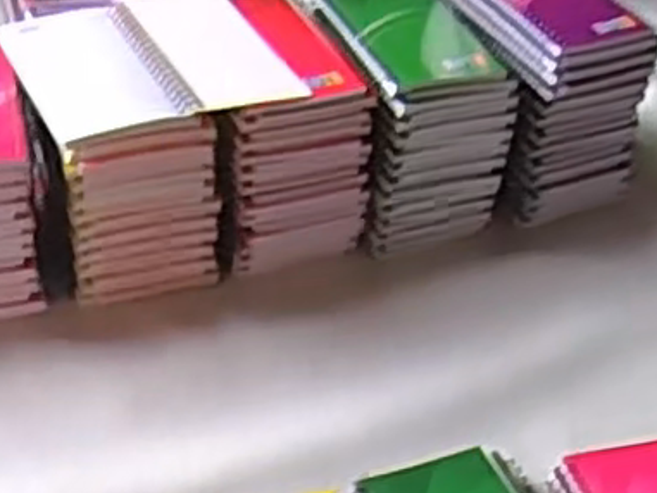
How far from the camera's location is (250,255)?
730mm

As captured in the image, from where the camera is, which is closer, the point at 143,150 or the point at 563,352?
the point at 143,150

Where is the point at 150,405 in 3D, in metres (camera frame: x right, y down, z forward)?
(-0.105, 0.094, 0.660)

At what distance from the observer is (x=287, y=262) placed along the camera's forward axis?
0.753 meters

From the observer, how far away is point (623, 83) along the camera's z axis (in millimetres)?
777

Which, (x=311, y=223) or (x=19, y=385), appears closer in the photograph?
(x=19, y=385)

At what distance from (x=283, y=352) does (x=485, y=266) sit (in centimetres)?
16.3

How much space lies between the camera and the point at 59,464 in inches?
24.14

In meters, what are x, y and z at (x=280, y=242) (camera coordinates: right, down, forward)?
(-0.032, -0.003, 0.739)

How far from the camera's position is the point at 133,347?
2.275 feet

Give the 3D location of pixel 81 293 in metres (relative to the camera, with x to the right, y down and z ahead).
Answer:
(-0.156, 0.030, 0.701)

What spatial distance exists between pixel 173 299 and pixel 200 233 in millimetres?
50

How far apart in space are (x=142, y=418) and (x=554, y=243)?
0.322 metres

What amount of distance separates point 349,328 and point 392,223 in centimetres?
8.1

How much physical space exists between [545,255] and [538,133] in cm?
8.7

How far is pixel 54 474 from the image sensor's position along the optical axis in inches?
23.89

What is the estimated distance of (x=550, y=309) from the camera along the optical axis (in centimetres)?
75.5

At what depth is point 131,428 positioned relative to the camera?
64.5 cm

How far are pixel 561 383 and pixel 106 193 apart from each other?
0.305m

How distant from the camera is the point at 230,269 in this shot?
0.734 metres
